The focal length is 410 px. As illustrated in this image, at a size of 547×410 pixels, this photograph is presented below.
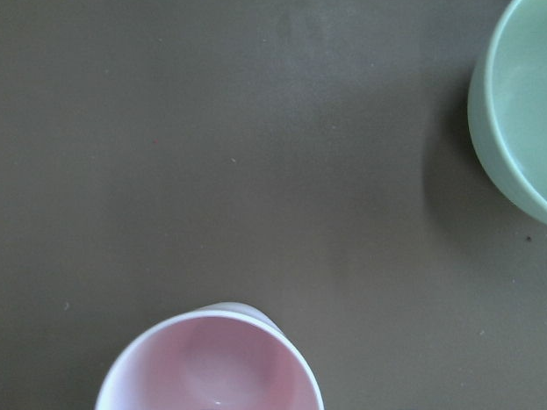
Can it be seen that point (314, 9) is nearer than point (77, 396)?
No

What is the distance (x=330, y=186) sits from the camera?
22.5 cm

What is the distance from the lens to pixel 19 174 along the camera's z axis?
0.222 metres

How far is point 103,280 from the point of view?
0.219m

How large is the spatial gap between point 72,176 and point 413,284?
0.644 feet

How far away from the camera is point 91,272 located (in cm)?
21.9

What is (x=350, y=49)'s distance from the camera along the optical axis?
9.13 inches

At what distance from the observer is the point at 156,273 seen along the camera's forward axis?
0.720ft

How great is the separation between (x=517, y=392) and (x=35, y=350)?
0.259 m

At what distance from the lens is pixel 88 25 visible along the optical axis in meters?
0.230

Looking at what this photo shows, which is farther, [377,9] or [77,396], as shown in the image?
[377,9]

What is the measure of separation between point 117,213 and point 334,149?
125 millimetres

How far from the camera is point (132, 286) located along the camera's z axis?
0.219 m

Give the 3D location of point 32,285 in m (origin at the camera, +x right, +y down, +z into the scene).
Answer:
(-0.130, 0.044, 0.218)

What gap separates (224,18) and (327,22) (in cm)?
5.9

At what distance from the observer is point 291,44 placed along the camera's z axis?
0.231 m

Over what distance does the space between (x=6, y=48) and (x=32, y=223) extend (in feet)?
0.330

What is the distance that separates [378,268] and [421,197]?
0.151 feet

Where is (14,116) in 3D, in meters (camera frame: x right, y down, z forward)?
(-0.144, -0.049, 0.225)

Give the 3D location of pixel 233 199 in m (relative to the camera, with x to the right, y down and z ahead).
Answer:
(-0.022, -0.003, 0.224)
